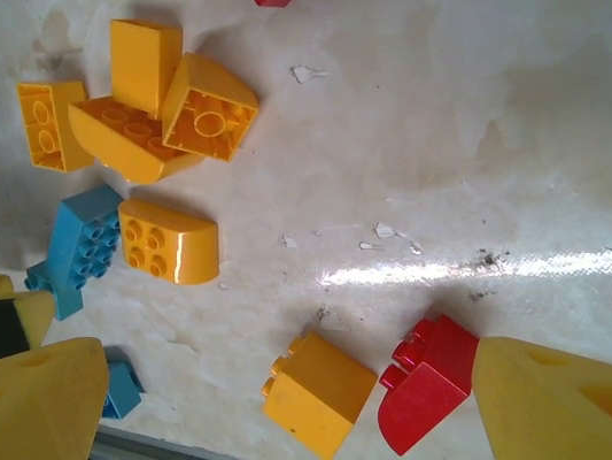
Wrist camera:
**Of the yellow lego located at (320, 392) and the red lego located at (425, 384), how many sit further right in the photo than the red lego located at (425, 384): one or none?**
none

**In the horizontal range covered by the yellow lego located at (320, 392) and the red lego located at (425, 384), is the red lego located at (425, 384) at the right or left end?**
right

